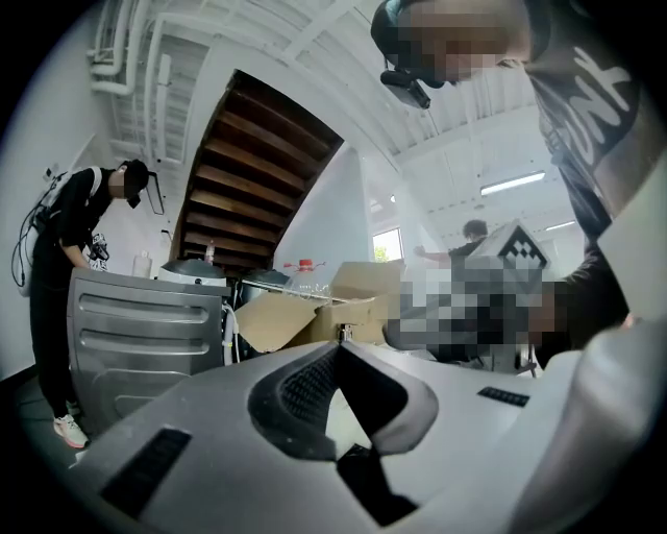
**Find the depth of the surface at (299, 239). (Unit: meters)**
Its depth is about 2.01 m.

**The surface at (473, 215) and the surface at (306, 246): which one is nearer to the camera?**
It's the surface at (306, 246).

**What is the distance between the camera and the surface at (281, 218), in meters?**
About 2.03 m from the camera.

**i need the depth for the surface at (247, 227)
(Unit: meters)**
Maybe 1.89 m.

